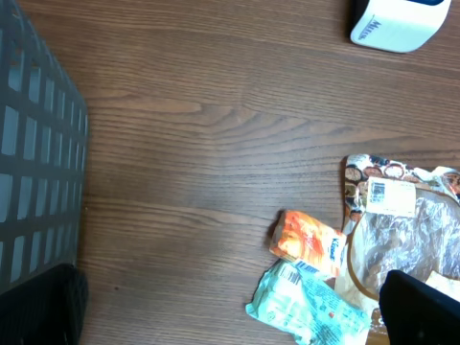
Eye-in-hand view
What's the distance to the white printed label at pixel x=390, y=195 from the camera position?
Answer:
34.2 cm
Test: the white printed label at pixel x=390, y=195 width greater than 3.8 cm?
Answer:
yep
